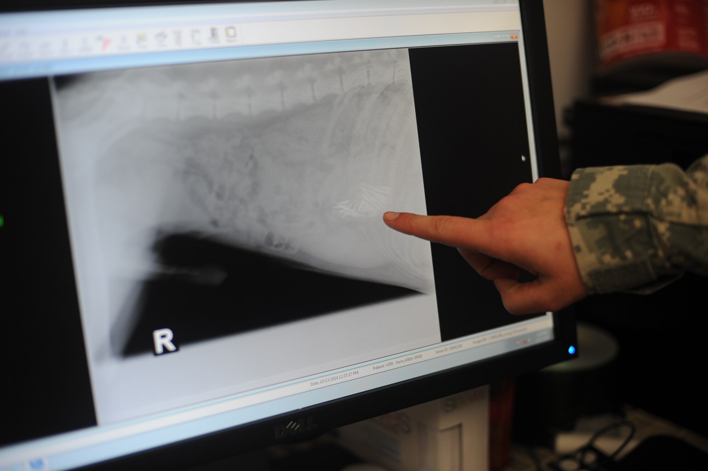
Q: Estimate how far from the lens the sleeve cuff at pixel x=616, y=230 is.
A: Maybe 591 millimetres.
